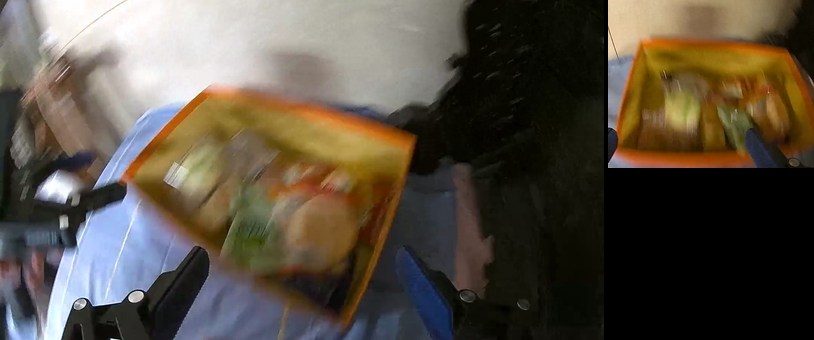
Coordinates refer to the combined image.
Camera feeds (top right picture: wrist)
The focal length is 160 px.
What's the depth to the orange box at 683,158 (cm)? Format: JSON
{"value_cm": 17.3}

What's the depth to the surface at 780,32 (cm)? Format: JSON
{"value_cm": 44.6}

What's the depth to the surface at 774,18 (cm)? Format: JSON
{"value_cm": 39.8}

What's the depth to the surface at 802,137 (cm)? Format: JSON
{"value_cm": 24.4}

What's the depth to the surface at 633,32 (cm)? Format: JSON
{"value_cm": 30.3}

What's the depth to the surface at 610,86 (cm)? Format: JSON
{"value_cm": 28.0}

